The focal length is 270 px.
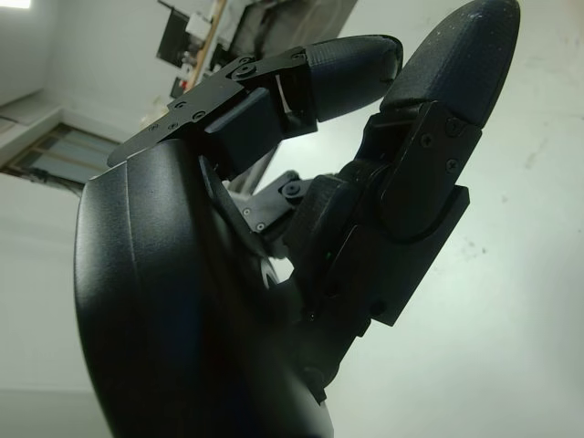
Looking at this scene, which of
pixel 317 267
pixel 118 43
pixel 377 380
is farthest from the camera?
pixel 118 43

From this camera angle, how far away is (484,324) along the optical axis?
0.164m

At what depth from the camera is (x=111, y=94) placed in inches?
104.63

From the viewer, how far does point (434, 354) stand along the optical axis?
180 mm

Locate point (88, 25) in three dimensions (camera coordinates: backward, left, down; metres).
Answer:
(-2.267, 1.682, -1.595)

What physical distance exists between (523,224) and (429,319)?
0.085 m

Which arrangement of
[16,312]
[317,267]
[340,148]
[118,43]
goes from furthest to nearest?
[118,43] → [16,312] → [340,148] → [317,267]

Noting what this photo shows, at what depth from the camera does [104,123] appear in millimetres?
2846

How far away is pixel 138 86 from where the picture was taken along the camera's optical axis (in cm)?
265.4

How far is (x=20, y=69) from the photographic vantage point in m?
2.181

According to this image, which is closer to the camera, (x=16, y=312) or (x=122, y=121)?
(x=16, y=312)

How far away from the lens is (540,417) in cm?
12.8

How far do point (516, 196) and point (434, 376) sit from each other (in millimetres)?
127

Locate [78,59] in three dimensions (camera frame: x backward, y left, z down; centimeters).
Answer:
(-241.9, 186.7, -137.8)

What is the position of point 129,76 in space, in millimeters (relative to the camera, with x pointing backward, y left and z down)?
(-2582, 1492, -1299)

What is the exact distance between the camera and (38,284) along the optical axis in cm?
131.5

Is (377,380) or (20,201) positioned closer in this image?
(377,380)

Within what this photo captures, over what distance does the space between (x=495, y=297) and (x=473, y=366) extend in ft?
0.142

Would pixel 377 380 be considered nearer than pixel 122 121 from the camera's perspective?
Yes

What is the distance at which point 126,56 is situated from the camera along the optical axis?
2467mm

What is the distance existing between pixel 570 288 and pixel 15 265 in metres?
1.896

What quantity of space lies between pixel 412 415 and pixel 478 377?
0.052 metres

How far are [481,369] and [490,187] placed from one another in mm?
116
